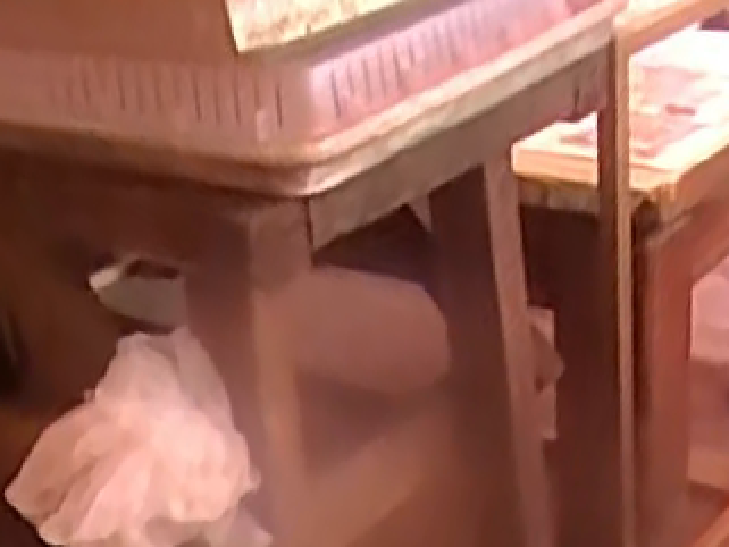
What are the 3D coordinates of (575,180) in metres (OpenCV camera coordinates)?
(0.197, -0.087, 1.274)

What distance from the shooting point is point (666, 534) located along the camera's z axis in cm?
142.7

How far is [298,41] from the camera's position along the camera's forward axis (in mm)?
791

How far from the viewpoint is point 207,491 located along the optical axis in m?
0.873

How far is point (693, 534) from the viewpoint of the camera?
1.466 m

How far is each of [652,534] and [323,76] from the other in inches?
30.39

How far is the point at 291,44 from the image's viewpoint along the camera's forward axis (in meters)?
0.793

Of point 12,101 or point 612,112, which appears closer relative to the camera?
point 12,101

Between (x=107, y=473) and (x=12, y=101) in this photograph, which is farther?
(x=12, y=101)

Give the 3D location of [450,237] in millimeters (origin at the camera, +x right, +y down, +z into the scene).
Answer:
(69, -29, 1102)

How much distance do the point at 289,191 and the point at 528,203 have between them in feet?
1.818

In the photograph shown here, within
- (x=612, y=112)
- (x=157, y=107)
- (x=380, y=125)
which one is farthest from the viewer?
(x=612, y=112)

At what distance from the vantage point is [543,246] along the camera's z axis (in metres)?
1.312

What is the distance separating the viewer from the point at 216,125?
2.789 ft

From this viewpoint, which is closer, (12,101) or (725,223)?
(12,101)

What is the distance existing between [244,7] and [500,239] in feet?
1.455

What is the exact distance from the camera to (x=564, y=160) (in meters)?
1.287

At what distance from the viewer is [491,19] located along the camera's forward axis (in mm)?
988

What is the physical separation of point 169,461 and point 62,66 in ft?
0.882

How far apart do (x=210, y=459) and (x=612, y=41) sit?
1.449 ft

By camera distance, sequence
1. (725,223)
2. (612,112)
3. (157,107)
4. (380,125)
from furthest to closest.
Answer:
(725,223) → (612,112) → (157,107) → (380,125)

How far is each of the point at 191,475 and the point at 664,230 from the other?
60.2 cm

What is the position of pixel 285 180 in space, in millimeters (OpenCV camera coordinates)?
(-44, -52, 772)
